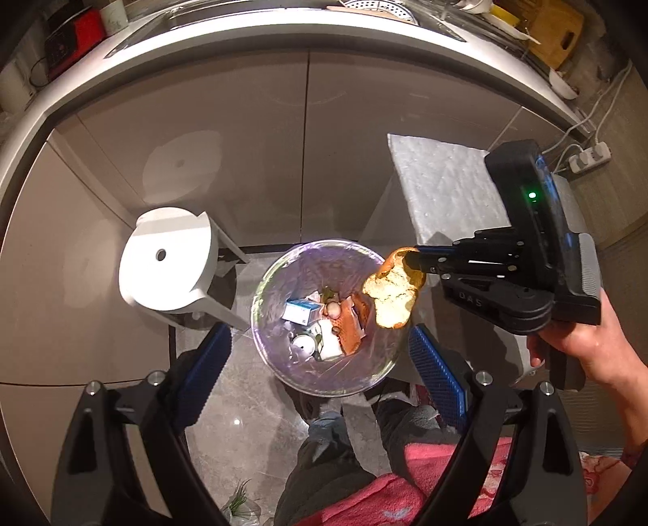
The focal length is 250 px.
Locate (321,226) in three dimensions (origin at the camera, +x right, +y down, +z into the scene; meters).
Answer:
(0.006, -0.123, 0.832)

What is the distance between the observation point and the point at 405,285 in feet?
0.752

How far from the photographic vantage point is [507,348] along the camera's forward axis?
0.246 metres

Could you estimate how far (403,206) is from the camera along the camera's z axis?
1.075ft

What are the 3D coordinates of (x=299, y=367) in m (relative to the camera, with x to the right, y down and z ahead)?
(-0.035, 0.185, 0.414)

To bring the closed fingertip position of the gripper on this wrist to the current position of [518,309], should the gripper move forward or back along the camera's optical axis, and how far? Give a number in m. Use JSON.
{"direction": "back", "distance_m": 0.027}

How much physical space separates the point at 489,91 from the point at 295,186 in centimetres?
50.5

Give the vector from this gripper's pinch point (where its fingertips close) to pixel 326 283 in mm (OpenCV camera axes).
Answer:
(16, 14, 465)

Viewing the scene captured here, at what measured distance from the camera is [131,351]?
542mm

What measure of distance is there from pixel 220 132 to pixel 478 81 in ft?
1.626

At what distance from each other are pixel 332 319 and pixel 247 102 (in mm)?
537

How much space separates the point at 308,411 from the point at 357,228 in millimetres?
694

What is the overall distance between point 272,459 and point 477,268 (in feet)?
3.332

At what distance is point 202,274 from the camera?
0.542m

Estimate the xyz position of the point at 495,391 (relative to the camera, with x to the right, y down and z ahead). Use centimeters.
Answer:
(6.0, 4.4, 6.1)

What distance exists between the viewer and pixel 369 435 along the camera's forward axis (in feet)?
2.640

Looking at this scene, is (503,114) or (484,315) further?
(503,114)

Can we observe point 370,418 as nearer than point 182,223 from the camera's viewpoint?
No

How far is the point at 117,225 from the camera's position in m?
0.520

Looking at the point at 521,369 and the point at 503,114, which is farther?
the point at 503,114

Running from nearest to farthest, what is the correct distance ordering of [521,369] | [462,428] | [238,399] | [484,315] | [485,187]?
[462,428]
[484,315]
[521,369]
[485,187]
[238,399]

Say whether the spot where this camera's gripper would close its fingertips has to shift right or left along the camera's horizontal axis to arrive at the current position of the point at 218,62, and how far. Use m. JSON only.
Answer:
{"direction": "left", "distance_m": 0.150}

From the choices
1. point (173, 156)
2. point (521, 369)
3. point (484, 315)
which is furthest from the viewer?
point (173, 156)

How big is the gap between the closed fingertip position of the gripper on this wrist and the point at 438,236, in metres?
0.230

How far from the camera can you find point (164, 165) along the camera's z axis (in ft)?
1.463

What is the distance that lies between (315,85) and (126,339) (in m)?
0.764

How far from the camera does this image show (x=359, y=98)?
1.184 ft
